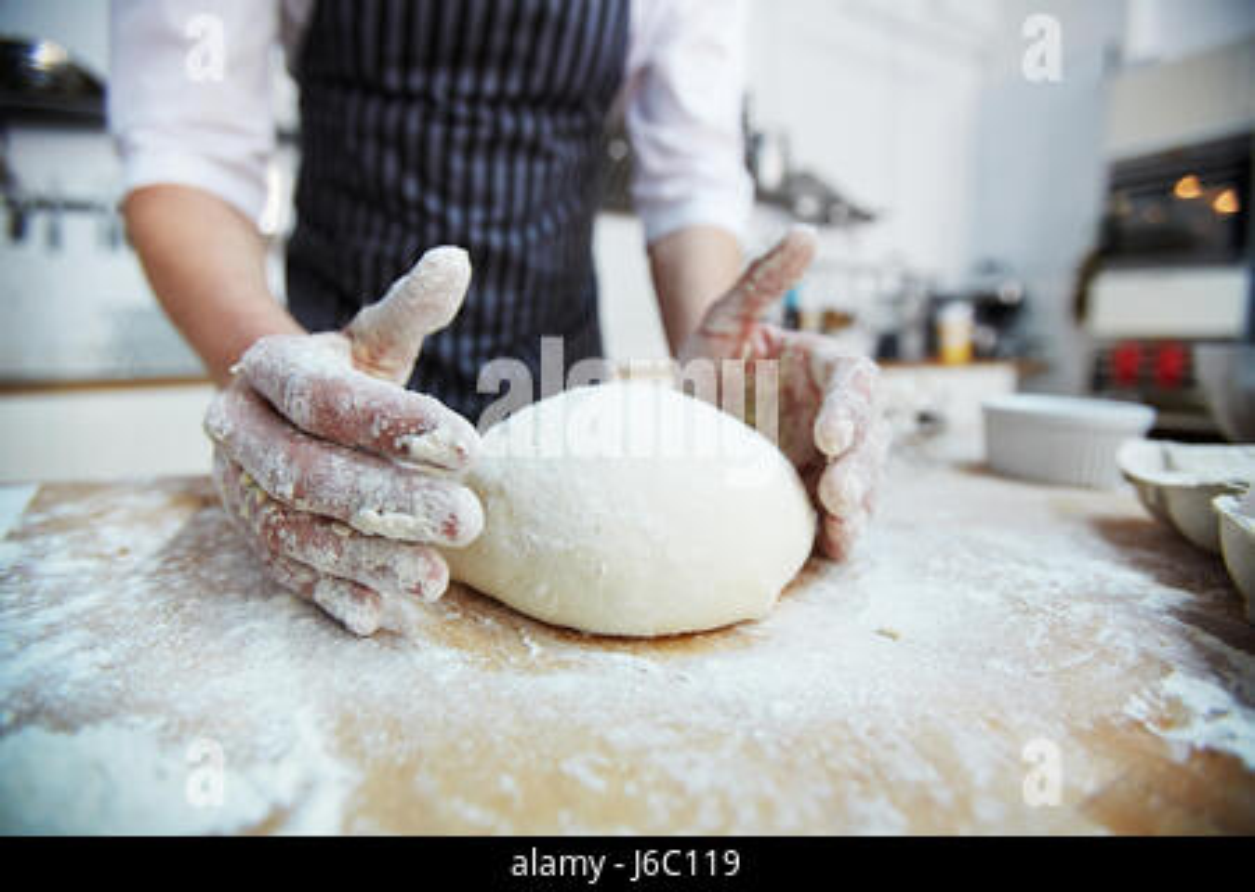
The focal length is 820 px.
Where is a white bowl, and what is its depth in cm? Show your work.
Position in the image: (1061, 436)
Edge pixels: (985, 436), (1147, 430)
Apparent size = √((1147 - 985)² + (436 - 430)²) = 162 px
True size ≈ 12.8 cm
Depth = focal length · true size / apparent size = 820 · 12.8 / 162 = 64.8 cm
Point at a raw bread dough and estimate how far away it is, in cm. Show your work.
Position in the image: (634, 514)
Edge pixels: (483, 505), (812, 525)
Apparent size = √((812 - 483)² + (525 - 505)²) = 330 px
True size ≈ 16.7 cm
Depth = focal length · true size / apparent size = 820 · 16.7 / 330 = 41.5 cm
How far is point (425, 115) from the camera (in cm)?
62.2
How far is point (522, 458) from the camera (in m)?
0.432
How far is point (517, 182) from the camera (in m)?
0.656
